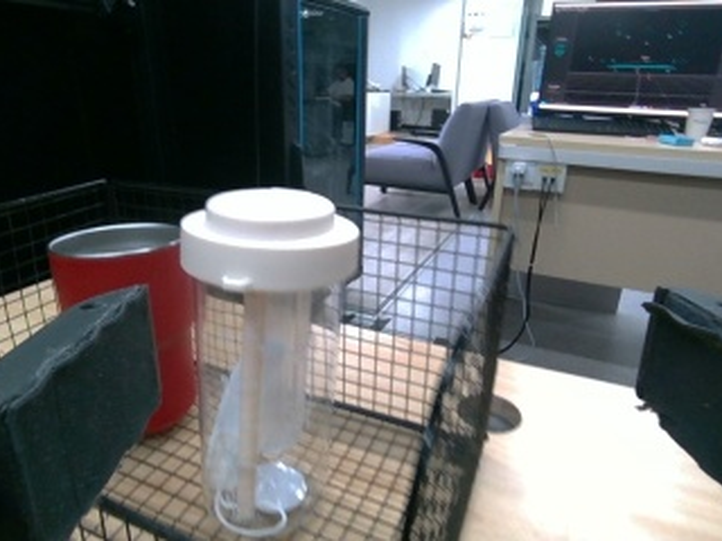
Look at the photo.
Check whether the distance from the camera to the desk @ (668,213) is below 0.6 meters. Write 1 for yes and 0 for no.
0
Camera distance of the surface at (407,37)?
4.68 meters
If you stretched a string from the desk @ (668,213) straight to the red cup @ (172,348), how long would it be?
1.43 meters
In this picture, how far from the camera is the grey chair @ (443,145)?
3.23 meters
